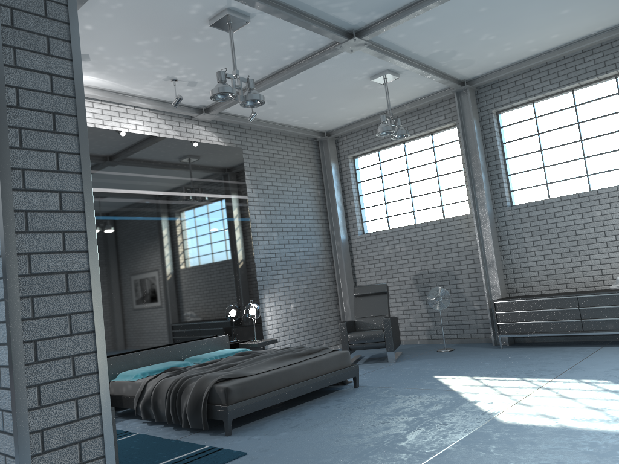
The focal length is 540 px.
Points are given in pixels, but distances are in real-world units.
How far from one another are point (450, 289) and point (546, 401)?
412 cm

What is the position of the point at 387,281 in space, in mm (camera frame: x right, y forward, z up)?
(1370, 9455, -880)

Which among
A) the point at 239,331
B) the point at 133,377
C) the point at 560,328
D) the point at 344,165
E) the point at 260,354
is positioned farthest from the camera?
the point at 344,165

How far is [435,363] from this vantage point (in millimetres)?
7024

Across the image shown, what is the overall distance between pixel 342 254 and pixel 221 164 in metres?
2.89

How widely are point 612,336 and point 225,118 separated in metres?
6.25

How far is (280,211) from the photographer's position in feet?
30.1

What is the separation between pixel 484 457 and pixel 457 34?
4959mm

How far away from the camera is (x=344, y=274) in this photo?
9.82 meters

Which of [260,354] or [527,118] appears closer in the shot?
[260,354]

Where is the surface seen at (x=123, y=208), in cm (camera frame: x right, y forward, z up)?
(-238, 684, 30)

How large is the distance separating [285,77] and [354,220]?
3726mm

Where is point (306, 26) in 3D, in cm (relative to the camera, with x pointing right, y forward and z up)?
(-3, 558, 214)

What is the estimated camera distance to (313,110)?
870 cm

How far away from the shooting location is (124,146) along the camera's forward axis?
6.99 meters

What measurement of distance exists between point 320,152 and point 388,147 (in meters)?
1.31

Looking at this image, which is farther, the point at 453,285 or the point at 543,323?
the point at 453,285

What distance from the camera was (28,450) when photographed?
5.53 ft

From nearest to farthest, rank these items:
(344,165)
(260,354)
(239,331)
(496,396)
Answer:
(496,396) → (260,354) → (239,331) → (344,165)

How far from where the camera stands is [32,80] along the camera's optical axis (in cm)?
188

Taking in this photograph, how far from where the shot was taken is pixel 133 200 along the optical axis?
6962mm

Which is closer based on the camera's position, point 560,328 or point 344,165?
point 560,328

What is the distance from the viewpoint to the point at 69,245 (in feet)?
6.19
